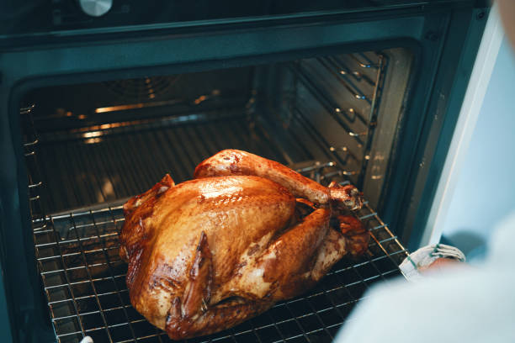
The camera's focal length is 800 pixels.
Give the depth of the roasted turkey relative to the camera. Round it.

Approx. 98 cm

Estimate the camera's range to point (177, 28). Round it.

Approx. 90 cm

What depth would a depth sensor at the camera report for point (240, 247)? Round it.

Approx. 99 cm

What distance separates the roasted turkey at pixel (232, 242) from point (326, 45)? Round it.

Approx. 27 cm

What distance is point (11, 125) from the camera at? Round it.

Approx. 90 cm

